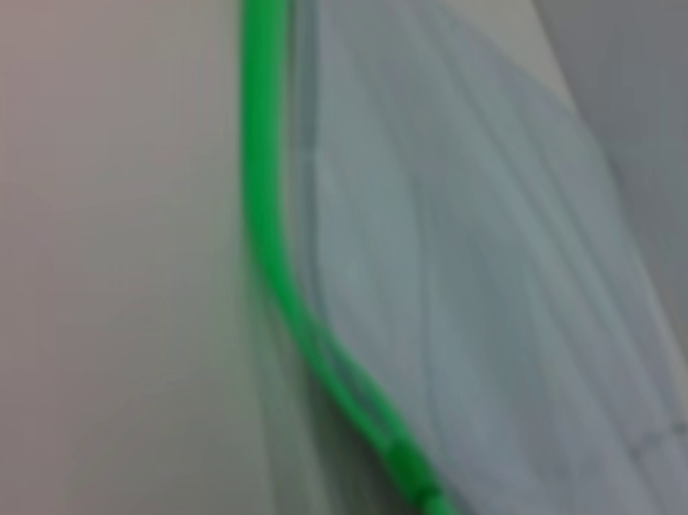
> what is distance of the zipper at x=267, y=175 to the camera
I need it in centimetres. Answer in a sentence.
In this image, the depth of the zipper at x=267, y=175 is roughly 26.1 cm.
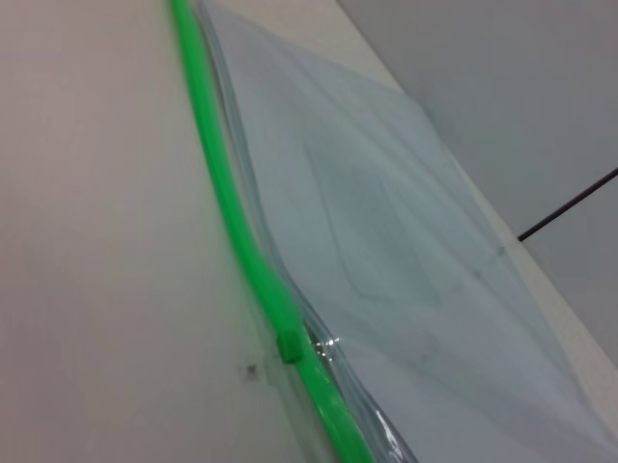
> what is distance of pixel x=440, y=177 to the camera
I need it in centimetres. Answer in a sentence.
In this image, the depth of pixel x=440, y=177 is roughly 44.3 cm.
